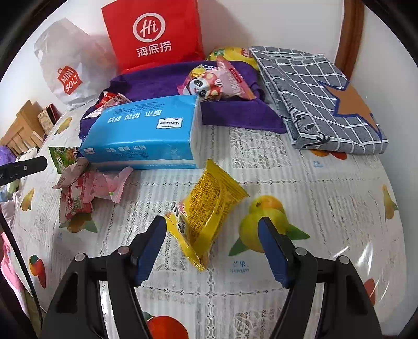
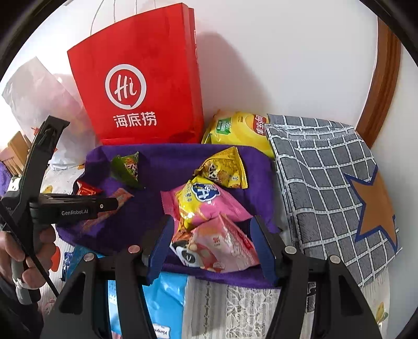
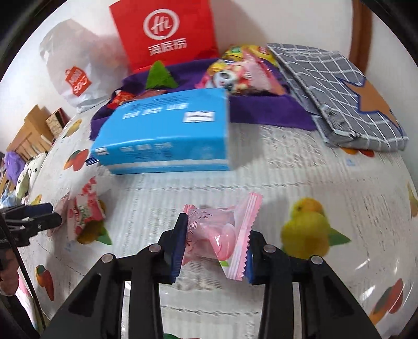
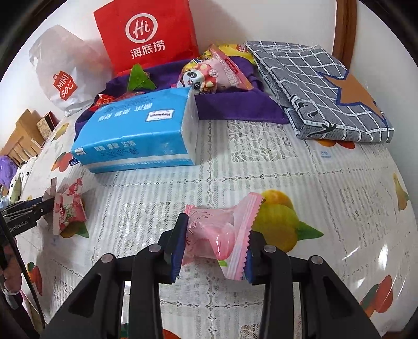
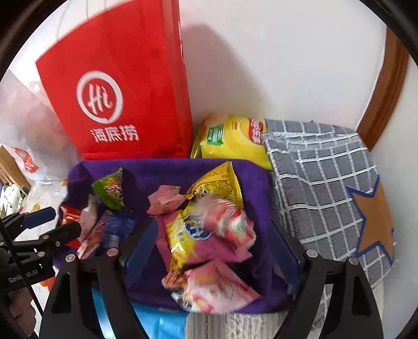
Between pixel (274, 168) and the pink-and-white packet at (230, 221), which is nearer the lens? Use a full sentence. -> For the pink-and-white packet at (230, 221) versus pixel (274, 168), closer to the camera is the pink-and-white packet at (230, 221).
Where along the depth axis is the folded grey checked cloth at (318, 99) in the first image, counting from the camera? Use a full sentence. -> Seen from the camera, the folded grey checked cloth at (318, 99) in the first image lies at a depth of 0.239 meters.
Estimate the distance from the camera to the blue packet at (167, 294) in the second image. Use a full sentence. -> By my estimate, the blue packet at (167, 294) in the second image is 0.112 meters from the camera.
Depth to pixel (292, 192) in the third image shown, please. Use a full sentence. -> Pixel (292, 192) in the third image shown lies at roughly 0.147 meters from the camera.
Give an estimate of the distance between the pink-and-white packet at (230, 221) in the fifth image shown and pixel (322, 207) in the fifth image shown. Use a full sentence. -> From the pink-and-white packet at (230, 221) in the fifth image shown to pixel (322, 207) in the fifth image shown it is 0.155 meters.
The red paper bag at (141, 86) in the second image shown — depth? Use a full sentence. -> In camera coordinates, the red paper bag at (141, 86) in the second image shown has a depth of 0.202 meters.
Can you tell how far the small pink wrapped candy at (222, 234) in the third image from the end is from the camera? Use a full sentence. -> Measured from the camera, the small pink wrapped candy at (222, 234) in the third image from the end is 0.100 meters away.
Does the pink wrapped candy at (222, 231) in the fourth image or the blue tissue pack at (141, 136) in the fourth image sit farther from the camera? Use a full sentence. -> Of the pink wrapped candy at (222, 231) in the fourth image and the blue tissue pack at (141, 136) in the fourth image, the one sitting further away is the blue tissue pack.
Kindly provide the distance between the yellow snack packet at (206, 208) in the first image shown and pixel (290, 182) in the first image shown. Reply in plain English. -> Straight-line distance, the yellow snack packet at (206, 208) in the first image shown to pixel (290, 182) in the first image shown: 0.110 meters.
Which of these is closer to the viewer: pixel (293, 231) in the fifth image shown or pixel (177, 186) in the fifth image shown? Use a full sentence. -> Of pixel (293, 231) in the fifth image shown and pixel (177, 186) in the fifth image shown, the shallower in depth is pixel (293, 231) in the fifth image shown.
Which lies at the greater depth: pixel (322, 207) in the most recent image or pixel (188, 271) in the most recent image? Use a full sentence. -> Checking pixel (322, 207) in the most recent image against pixel (188, 271) in the most recent image, the farther from the camera turns out to be pixel (322, 207) in the most recent image.
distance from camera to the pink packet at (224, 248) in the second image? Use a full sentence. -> Along the camera's viewing axis, the pink packet at (224, 248) in the second image is 0.123 meters out.
